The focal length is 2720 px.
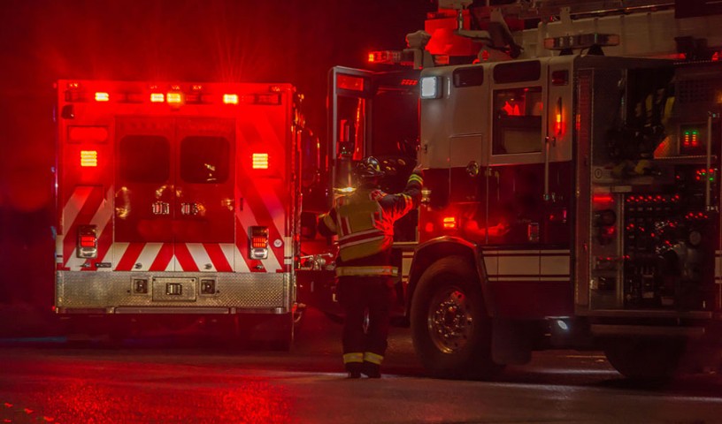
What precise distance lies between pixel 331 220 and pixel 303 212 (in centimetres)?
196

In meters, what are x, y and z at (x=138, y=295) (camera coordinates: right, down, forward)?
(-2.11, 0.79, 25.83)

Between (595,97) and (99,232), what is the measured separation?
305 inches

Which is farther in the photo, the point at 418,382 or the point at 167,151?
the point at 167,151

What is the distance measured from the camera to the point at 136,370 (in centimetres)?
2123

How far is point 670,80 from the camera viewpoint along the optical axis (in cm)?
1934

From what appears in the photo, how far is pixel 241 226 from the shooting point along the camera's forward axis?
1025 inches

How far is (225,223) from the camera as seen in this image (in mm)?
26078

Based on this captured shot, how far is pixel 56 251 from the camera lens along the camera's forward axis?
26.0 m

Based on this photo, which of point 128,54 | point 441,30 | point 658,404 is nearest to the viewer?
point 658,404

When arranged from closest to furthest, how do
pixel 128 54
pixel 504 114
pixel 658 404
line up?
pixel 658 404 < pixel 504 114 < pixel 128 54

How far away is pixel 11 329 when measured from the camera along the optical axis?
1312 inches

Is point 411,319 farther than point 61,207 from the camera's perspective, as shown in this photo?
No

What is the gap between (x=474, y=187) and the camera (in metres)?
20.7

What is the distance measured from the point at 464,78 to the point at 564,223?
1.99 m

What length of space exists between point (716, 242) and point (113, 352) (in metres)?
8.31

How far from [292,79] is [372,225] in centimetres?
3321

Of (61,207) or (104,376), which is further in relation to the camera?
(61,207)

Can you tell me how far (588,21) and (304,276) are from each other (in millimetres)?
3838

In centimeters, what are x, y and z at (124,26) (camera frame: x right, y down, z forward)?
(-423, -333, 4856)

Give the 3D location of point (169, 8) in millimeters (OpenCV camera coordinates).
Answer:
(-3464, -3688, 49156)

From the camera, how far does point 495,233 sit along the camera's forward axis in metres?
20.3

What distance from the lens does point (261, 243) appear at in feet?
85.2
